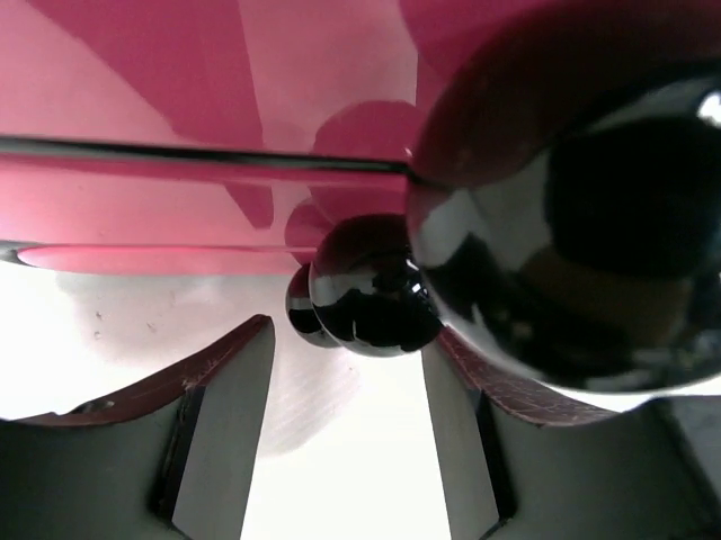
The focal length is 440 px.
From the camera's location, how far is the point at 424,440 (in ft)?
0.600

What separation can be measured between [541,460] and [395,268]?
0.162 feet

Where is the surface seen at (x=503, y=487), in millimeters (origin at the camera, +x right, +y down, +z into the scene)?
(21, 31, 65)

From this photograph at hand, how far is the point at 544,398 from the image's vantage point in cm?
7.7

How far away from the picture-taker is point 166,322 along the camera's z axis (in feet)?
0.535

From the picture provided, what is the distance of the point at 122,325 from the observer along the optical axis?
0.522 feet

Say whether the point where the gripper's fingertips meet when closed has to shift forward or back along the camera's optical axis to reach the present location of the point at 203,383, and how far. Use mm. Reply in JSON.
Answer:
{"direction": "back", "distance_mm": 61}

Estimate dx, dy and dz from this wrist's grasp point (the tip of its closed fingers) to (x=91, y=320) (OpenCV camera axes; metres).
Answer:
(-0.092, 0.000, 0.007)

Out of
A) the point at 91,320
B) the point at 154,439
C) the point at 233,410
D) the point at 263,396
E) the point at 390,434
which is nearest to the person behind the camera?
the point at 154,439

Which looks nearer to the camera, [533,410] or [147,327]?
[533,410]

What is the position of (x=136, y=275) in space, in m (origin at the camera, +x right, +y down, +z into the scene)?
(-0.084, 0.000, 0.163)

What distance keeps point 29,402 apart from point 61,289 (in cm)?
3.9

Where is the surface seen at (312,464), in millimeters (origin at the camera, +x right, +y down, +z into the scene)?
(-20, 73, 170)

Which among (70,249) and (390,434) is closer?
(70,249)

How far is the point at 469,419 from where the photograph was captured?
8.3 centimetres

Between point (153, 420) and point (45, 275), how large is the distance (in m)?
0.121

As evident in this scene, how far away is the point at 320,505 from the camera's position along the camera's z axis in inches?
6.66

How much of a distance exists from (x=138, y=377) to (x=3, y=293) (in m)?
0.053

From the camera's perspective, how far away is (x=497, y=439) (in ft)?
0.218

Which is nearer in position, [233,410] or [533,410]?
[533,410]

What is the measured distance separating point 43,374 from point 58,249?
0.181 feet

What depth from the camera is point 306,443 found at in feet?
0.560

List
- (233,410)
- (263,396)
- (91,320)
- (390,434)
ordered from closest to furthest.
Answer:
(233,410) → (263,396) → (91,320) → (390,434)

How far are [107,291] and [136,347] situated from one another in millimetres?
23

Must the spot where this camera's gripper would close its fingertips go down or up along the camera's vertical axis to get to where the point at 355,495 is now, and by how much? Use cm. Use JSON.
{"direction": "down", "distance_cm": 7.0}

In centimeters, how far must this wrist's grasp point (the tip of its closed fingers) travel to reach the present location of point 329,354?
3.2

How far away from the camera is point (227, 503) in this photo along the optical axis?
0.329ft
